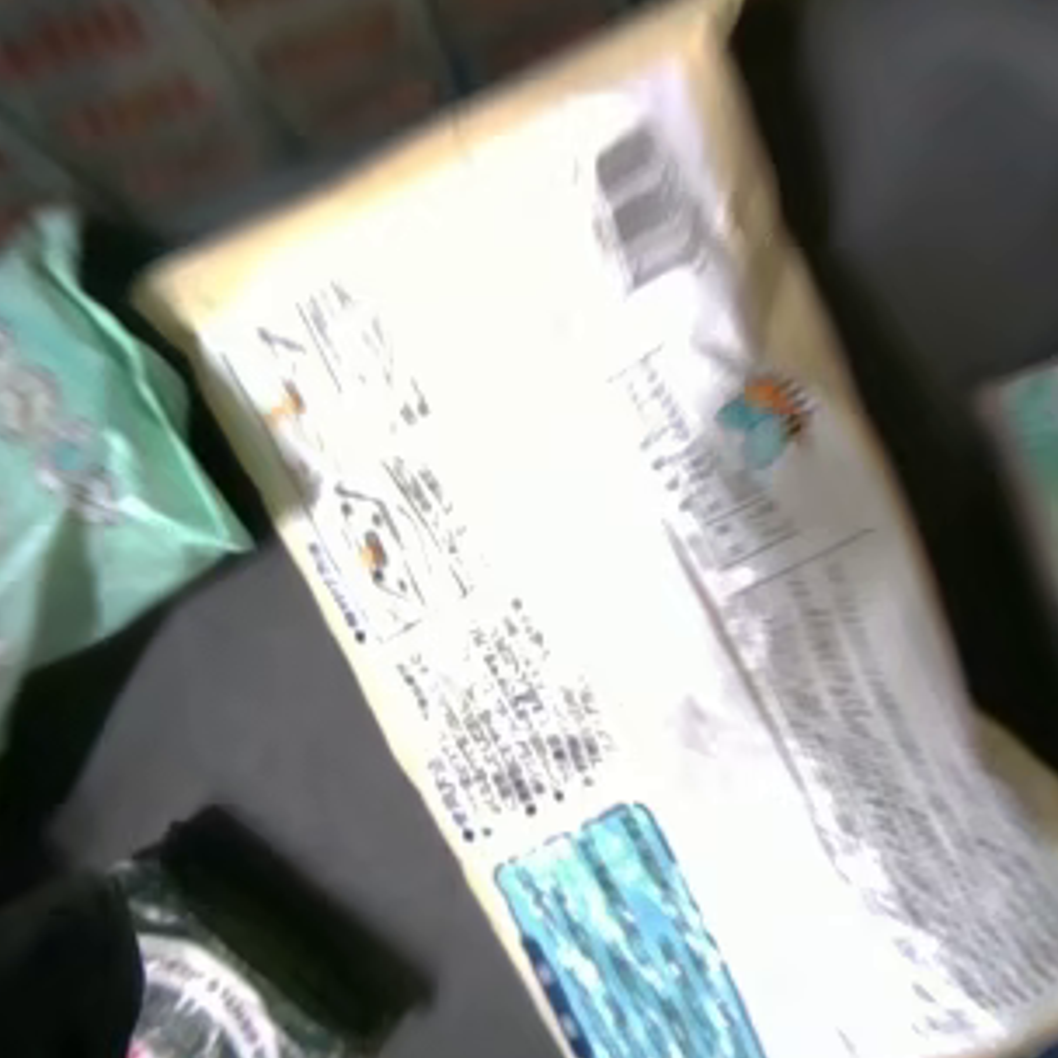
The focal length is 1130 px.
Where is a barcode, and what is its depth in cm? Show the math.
Location: (642, 186)
Edge pixels: (620, 139), (673, 268)
Size in the image = √((673 − 620)² + (268 − 139)²) = 139 px
True size ≈ 2.4 cm
Distance from the camera = focal length × true size ÷ size in the image = 1130 × 2.4 ÷ 139 = 19.5 cm
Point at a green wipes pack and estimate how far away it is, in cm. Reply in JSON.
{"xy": [8, 509], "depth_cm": 20.1}
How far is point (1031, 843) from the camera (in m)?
0.199
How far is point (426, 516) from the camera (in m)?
0.207
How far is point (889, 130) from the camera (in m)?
0.239
